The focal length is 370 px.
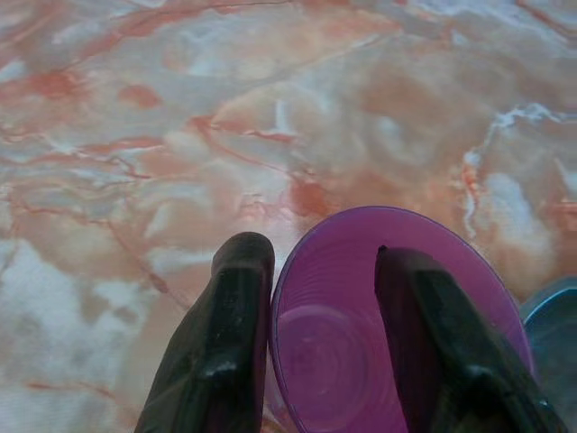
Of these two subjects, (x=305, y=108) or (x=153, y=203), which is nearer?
(x=153, y=203)

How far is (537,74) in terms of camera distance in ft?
1.055

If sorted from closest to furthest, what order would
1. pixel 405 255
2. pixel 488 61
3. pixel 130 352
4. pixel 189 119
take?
1. pixel 405 255
2. pixel 130 352
3. pixel 189 119
4. pixel 488 61

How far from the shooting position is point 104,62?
25.0 cm

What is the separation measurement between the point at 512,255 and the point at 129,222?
221mm

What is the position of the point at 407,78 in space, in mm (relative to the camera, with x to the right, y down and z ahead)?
(96, -110, 290)

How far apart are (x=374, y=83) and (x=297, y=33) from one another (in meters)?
0.078

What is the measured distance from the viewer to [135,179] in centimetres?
20.6

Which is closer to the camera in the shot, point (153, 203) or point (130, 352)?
point (130, 352)

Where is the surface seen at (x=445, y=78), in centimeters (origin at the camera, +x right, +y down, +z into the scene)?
(13.0, -11.3, 29.7)

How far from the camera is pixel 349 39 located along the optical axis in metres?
0.305

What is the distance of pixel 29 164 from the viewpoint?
0.660ft

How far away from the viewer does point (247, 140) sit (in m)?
0.233

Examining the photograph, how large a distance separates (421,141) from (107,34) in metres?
0.239

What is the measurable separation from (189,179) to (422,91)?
19.4cm

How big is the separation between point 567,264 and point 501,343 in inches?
8.20

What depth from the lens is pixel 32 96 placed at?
226 mm

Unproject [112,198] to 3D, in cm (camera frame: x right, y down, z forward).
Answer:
(-9.5, -1.0, 19.7)

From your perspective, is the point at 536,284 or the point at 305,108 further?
the point at 305,108

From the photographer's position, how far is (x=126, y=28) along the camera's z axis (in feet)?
0.891

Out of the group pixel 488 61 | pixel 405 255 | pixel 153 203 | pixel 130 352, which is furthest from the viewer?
pixel 488 61

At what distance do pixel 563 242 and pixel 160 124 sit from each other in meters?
0.266

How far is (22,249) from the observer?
0.177 meters
